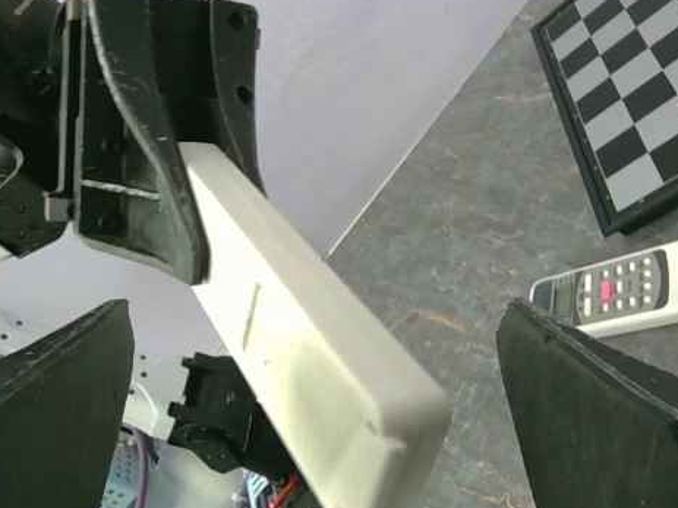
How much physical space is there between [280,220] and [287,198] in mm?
675

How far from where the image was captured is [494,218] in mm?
597

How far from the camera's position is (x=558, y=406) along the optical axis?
4.47 inches

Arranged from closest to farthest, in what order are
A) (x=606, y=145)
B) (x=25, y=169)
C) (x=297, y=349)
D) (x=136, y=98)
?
(x=297, y=349), (x=136, y=98), (x=25, y=169), (x=606, y=145)

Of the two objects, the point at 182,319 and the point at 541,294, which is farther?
the point at 182,319

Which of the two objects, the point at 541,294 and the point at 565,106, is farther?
the point at 565,106

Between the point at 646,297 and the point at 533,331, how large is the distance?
1.060ft

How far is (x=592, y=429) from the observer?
99 mm

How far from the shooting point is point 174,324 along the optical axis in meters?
0.89

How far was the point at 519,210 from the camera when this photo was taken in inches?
22.68

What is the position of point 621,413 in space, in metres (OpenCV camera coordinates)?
(0.039, 0.022, 0.090)

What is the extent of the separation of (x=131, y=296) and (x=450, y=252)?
1.499 feet

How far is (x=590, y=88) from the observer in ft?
1.79

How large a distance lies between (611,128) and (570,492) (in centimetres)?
45.5

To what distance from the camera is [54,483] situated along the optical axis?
104 mm

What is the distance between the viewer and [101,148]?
23.8cm

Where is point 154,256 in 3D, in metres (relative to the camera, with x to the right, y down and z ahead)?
(-0.063, 0.001, 0.216)

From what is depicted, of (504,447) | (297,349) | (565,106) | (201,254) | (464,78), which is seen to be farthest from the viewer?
(464,78)

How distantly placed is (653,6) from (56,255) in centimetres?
71.3

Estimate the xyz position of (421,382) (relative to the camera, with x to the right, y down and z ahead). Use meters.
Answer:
(0.017, 0.027, 0.133)

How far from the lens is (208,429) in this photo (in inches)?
21.56

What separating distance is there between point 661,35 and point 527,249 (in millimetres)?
202

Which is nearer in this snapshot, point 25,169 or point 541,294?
point 25,169
